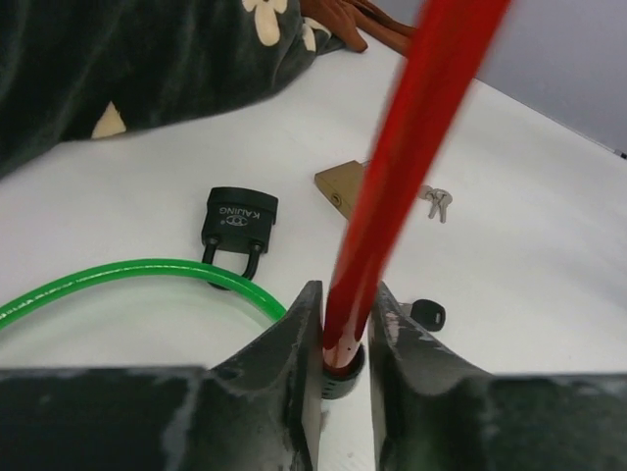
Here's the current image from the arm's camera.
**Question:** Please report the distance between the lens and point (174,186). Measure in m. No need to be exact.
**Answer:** 0.39m

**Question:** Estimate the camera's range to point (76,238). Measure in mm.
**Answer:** 340mm

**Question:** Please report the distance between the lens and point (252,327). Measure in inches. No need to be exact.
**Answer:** 12in

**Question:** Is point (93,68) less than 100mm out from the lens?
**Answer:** no

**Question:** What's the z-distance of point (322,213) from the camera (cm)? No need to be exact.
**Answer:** 39cm

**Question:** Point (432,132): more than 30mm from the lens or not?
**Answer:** yes

